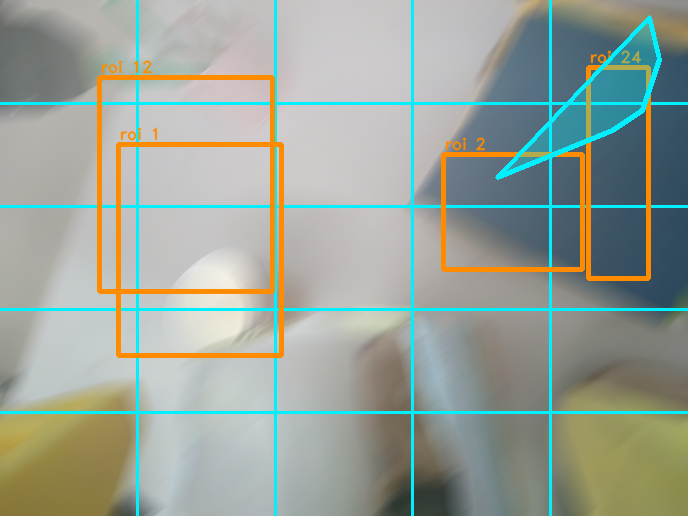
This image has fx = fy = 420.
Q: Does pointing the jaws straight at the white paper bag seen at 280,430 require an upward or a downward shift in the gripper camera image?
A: down
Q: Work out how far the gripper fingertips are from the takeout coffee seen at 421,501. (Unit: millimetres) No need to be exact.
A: 246
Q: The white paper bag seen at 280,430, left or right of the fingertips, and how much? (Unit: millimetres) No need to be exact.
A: left: 40
